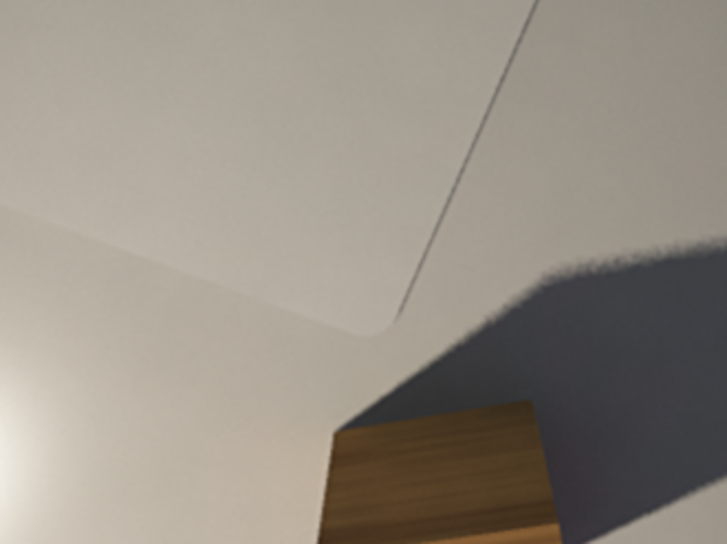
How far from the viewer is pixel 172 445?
271 mm

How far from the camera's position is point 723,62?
224mm

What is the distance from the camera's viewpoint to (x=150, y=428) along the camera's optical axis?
269mm

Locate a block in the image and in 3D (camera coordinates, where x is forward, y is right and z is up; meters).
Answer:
(463, 542), at (0.210, 0.023, -0.062)

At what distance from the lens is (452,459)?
24.0 centimetres

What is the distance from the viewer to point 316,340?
10.08 inches

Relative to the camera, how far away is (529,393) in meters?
0.26

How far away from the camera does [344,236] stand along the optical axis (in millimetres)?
243
